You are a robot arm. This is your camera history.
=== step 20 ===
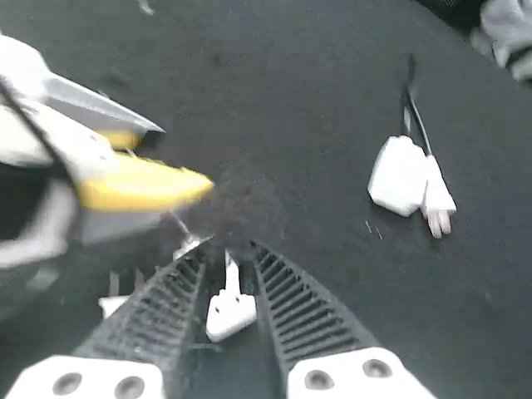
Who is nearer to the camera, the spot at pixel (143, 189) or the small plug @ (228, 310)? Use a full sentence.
Between the small plug @ (228, 310) and the spot at pixel (143, 189), the nearer to the camera turns out to be the spot at pixel (143, 189).

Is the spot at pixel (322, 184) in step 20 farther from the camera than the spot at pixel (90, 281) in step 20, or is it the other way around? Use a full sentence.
Looking at the spot at pixel (322, 184) in step 20 and the spot at pixel (90, 281) in step 20, the one further back is the spot at pixel (322, 184) in step 20.

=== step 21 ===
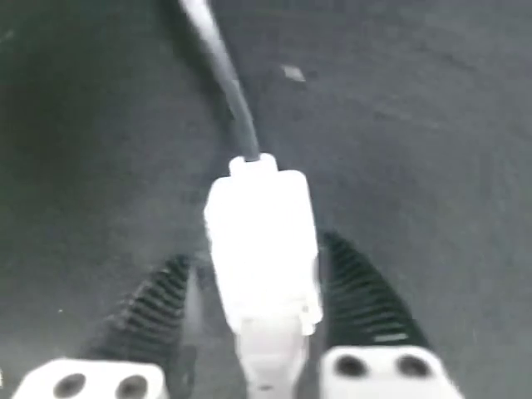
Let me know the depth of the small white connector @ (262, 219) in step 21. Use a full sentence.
The estimated depth of the small white connector @ (262, 219) in step 21 from the camera is 11.4cm.

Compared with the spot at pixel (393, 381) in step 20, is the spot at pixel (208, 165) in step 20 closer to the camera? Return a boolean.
False

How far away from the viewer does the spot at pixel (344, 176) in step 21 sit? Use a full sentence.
The range from the camera to the spot at pixel (344, 176) in step 21 is 12.2cm.

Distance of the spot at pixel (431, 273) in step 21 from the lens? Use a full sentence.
The spot at pixel (431, 273) in step 21 sits 13.9cm from the camera.

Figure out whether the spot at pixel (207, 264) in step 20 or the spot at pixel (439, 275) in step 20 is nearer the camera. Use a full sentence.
Checking the spot at pixel (439, 275) in step 20 against the spot at pixel (207, 264) in step 20, the one with less depth is the spot at pixel (207, 264) in step 20.

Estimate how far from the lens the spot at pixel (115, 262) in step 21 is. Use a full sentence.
The z-distance from the camera to the spot at pixel (115, 262) in step 21 is 14.9cm.

